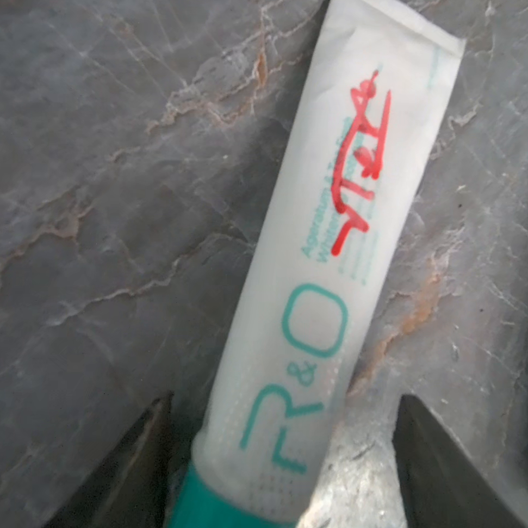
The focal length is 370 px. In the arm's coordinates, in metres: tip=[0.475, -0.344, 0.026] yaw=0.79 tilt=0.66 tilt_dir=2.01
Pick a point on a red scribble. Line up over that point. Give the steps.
Red scribble: at (371, 159)
Spot straight below the gripper: (278, 426)
Gap right in the picture ~ 0.024 m
Gap up in the picture ~ 0.066 m
Picture right, in the arm's axes = (cos(yaw), sin(yaw)) = (cos(0.79), sin(0.79)) = (0.704, 0.710)
Picture up, in the arm's axes = (-sin(yaw), cos(yaw)) = (-0.710, 0.704)
Move = gap right * picture right + gap up * picture up = 0.024 * (0.704, 0.710) + 0.066 * (-0.710, 0.704) = (-0.030, 0.064) m
New position = tip + move = (0.475, -0.344) + (-0.030, 0.064) = (0.445, -0.280) m
Distance to move = sqrt((-0.030)**2 + 0.064**2) = 0.071 m
Lined up before the move (within 0.02 m)? 0.071 >= 0.02, so no
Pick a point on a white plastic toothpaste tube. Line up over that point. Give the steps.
White plastic toothpaste tube: at (386, 59)
Spot straight below the gripper: (278, 426)
Gap right in the picture ~ 0.032 m
Gap up in the picture ~ 0.097 m
Picture right, in the arm's axes = (cos(yaw), sin(yaw)) = (cos(0.79), sin(0.79)) = (0.704, 0.710)
Picture up, in the arm's axes = (-sin(yaw), cos(yaw)) = (-0.710, 0.704)
Move = gap right * picture right + gap up * picture up = 0.032 * (0.704, 0.710) + 0.097 * (-0.710, 0.704) = (-0.046, 0.091) m
New position = tip + move = (0.475, -0.344) + (-0.046, 0.091) = (0.429, -0.253) m
Distance to move = sqrt((-0.046)**2 + 0.091**2) = 0.102 m
Lined up before the move (within 0.02 m)? 0.102 >= 0.02, so no
